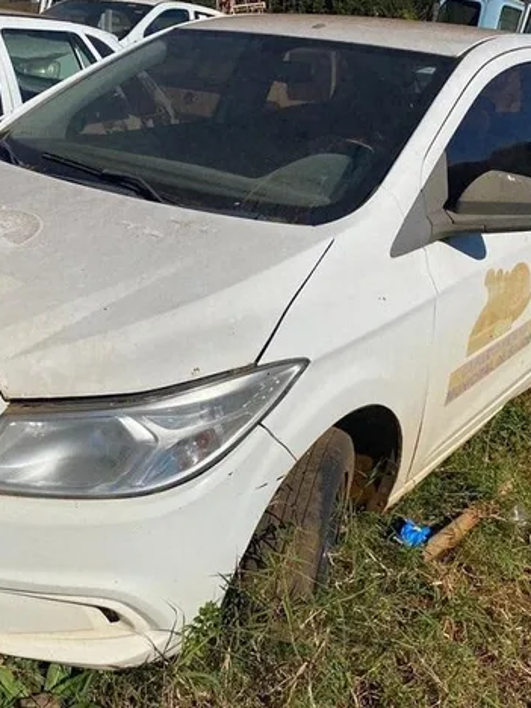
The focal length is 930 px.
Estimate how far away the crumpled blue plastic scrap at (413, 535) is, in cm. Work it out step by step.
Endpoints: (397, 529), (427, 540)
Real size ≈ 11.1 cm
Apparent size = sqrt((427 - 397)^2 + (540 - 529)^2) = 32 px
Distance from the camera = focal length * real size / apparent size = 930 * 11.1 / 32 = 322.6 cm
